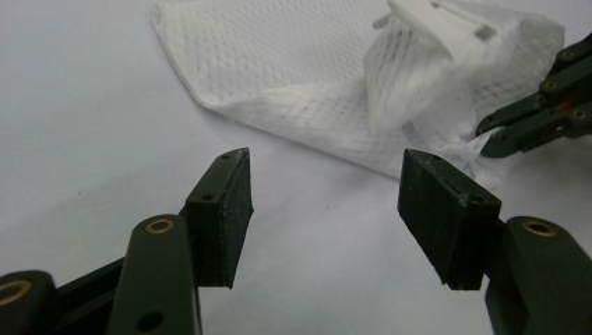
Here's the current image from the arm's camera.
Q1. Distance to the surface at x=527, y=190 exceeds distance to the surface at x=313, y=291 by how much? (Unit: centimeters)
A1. 6.9 cm.

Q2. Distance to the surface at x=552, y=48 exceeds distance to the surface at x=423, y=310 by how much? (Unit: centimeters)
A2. 3.0 cm.

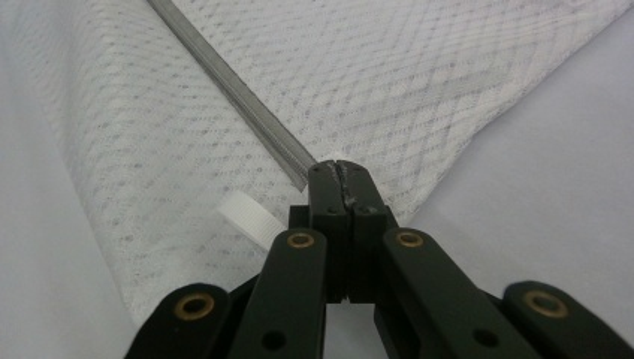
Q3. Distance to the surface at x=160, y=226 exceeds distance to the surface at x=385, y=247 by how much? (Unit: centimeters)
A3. 3.5 cm.

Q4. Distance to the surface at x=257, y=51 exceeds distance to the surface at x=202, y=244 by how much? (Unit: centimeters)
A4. 4.3 cm.

